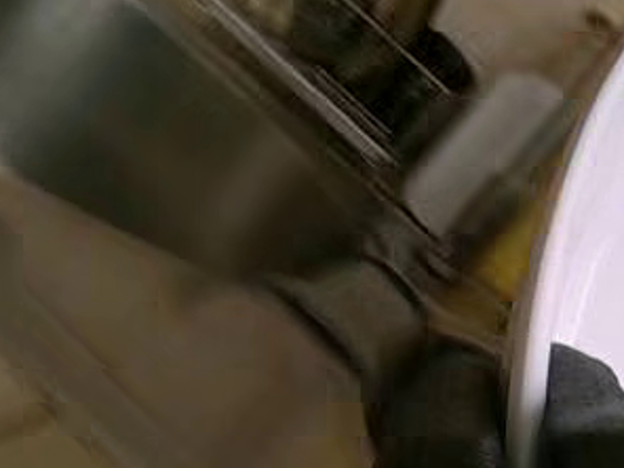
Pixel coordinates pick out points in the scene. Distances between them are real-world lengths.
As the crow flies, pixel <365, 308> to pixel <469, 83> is 27.9 cm.
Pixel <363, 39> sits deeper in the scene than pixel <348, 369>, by 28.9 cm.
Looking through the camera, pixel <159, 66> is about 61.5 cm away.
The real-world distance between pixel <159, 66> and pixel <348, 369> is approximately 35.3 cm.
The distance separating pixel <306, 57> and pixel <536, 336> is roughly 57.3 cm.
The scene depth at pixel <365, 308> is 39.7 cm.
